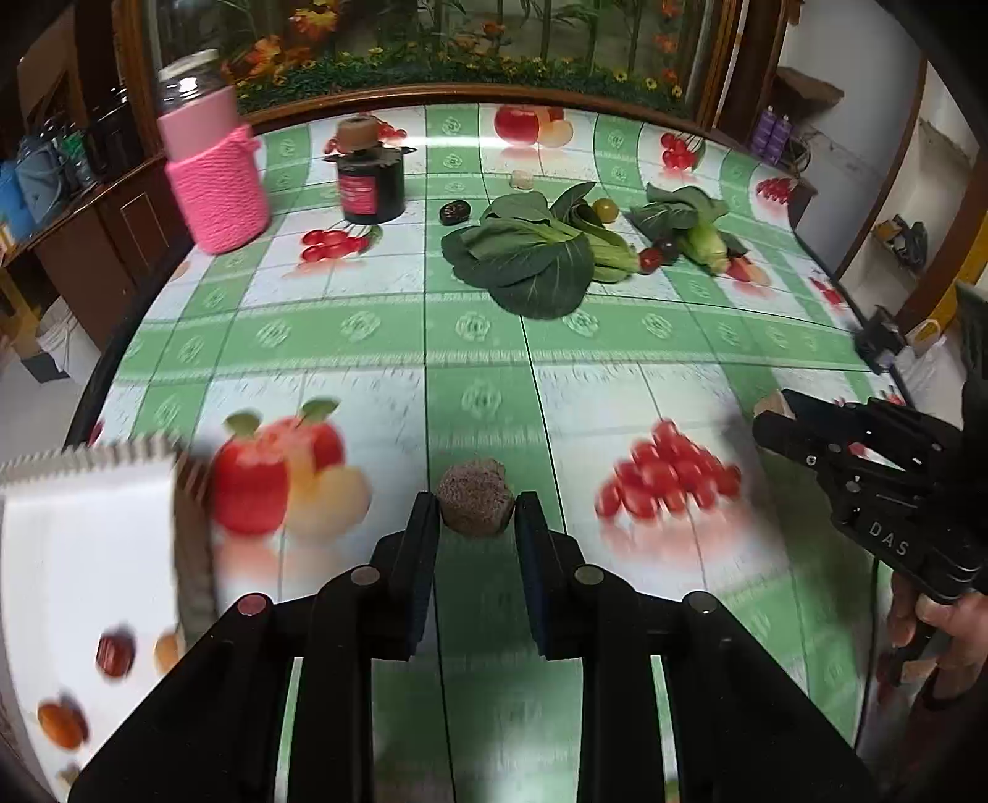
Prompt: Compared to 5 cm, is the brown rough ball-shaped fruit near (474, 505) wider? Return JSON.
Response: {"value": false}

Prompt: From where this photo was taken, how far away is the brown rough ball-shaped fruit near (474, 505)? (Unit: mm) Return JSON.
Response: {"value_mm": 110}

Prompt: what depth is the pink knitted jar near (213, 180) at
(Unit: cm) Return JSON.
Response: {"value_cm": 20.5}

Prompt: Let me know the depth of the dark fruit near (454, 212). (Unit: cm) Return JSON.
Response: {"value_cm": 27.8}

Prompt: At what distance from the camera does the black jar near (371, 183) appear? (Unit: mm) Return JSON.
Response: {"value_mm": 254}

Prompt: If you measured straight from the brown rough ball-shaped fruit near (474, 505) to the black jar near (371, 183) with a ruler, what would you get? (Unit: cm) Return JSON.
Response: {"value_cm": 26.3}

